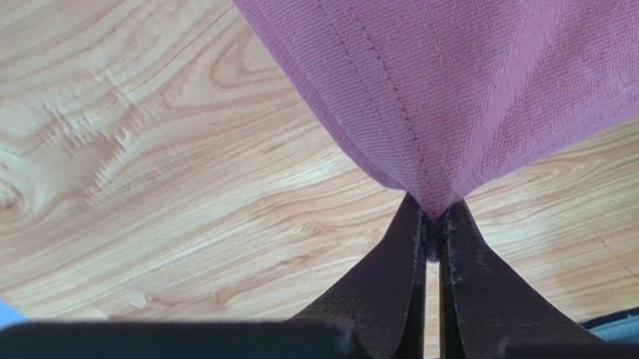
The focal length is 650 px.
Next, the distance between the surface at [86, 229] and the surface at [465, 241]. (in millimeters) Approximately 203 mm.
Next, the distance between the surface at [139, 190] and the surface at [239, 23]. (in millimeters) Approximately 90 mm.
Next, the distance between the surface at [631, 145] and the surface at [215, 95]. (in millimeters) Approximately 132 mm.
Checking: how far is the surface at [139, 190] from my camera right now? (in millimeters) 252 mm from the camera.
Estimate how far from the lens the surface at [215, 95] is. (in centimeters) Around 21 cm.
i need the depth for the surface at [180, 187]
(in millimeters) It's about 247 mm away.
